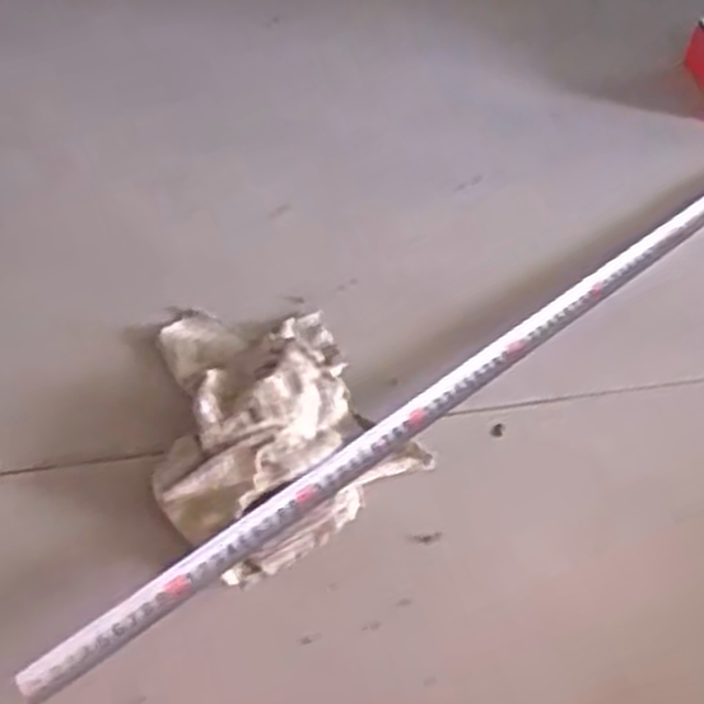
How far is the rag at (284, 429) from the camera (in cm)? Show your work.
Opposite edges: (173, 317), (328, 540)
Physical span: about 18.5 cm
Span in pixels = sqrt((328 - 173)^2 + (540 - 317)^2) = 272 px
Focal length: about 970 px
Depth = focal length * physical span / span in pixels = 970 * 18.5 / 272 = 66.0 cm
